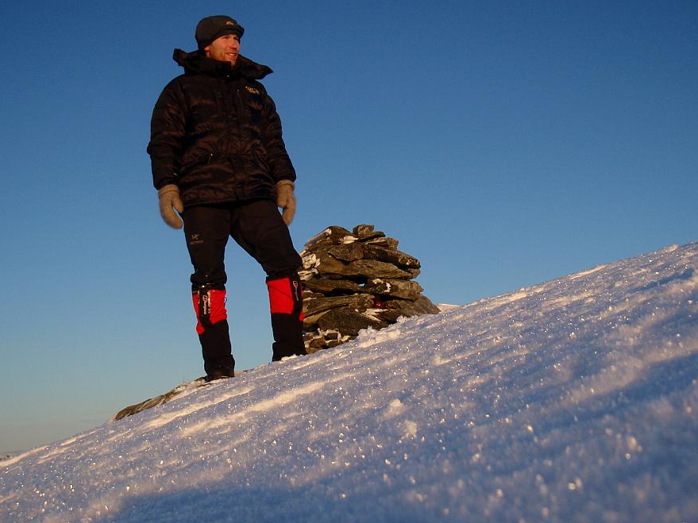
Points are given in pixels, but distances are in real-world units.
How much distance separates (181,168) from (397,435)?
12.6 feet

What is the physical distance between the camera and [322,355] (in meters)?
3.09

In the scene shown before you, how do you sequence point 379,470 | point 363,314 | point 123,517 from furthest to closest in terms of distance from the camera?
point 363,314 → point 123,517 → point 379,470

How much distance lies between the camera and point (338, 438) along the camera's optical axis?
1.43 meters

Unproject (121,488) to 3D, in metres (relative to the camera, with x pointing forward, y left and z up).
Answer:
(1.61, 0.63, -0.63)

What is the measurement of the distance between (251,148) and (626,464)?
14.2 feet

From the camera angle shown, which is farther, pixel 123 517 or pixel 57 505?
pixel 57 505

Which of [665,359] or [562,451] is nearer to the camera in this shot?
[562,451]

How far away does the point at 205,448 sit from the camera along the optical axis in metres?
1.77

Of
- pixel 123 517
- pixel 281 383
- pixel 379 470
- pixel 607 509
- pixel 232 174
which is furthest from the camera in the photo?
pixel 232 174

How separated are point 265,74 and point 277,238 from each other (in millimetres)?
1640

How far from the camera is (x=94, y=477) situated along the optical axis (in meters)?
1.86

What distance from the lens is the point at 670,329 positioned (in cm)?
126

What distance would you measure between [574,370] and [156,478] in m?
1.15

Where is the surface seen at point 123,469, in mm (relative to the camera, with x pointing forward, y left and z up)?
(1833, 712, -657)

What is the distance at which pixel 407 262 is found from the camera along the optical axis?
10.5m

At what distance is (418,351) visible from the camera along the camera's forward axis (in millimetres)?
2206

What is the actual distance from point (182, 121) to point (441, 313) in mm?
2765

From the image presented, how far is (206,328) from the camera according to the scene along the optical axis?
14.6 ft

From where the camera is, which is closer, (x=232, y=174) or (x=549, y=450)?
(x=549, y=450)

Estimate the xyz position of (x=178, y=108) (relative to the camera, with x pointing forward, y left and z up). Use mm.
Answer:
(4712, 1396, 1254)

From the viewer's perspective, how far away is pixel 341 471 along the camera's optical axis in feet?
3.91

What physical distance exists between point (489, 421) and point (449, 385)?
0.40 metres
